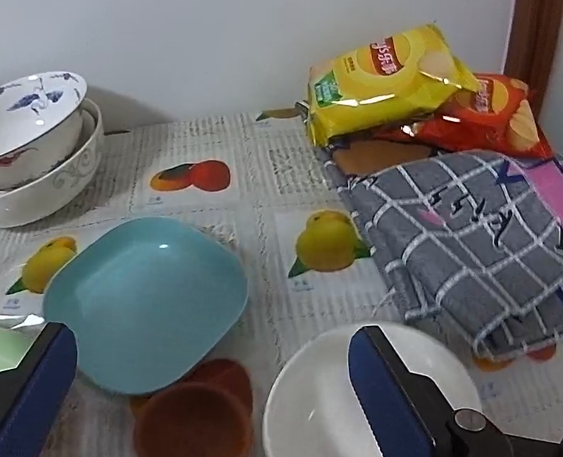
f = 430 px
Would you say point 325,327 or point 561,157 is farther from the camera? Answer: Point 561,157 is farther.
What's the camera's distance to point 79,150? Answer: I'd estimate 39.7 cm.
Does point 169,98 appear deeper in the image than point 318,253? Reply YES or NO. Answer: YES
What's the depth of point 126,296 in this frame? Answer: 32.6 cm, roughly.
